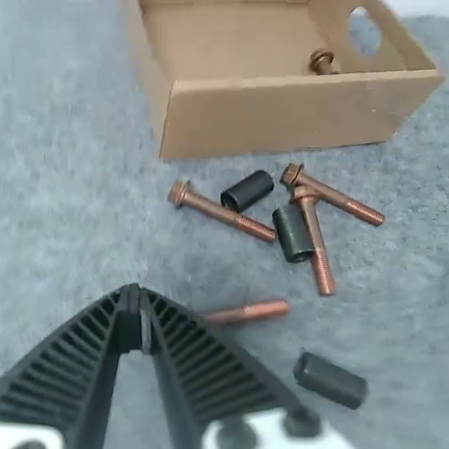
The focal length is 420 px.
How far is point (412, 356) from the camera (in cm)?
25.2
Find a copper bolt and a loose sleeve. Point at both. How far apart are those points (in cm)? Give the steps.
Copper bolt: at (246, 311), depth: about 24.2 cm
Loose sleeve: at (331, 379), depth: about 22.4 cm
Gap in the image plane: about 5.2 cm
Depth gap = 24.2 - 22.4 = 1.8 cm
Straight-line distance = sqrt(gap in the image plane^2 + depth gap^2) = sqrt(5.2^2 + 1.8^2) = 5.5 cm
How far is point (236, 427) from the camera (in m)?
0.076
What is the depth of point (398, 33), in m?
0.317
